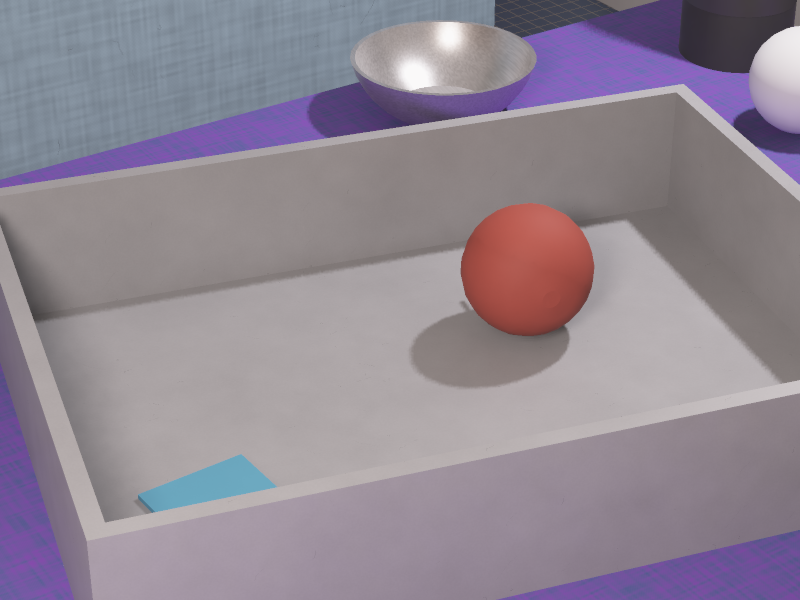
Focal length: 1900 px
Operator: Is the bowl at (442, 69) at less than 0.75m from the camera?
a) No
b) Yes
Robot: a
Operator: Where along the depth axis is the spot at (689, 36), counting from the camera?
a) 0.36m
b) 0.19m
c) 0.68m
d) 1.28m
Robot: d
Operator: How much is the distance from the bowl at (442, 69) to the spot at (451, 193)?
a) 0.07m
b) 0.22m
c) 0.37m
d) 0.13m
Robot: b
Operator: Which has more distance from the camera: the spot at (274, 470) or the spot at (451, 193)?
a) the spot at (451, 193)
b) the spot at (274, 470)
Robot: a
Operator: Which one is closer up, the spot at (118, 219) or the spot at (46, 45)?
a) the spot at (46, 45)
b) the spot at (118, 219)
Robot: b
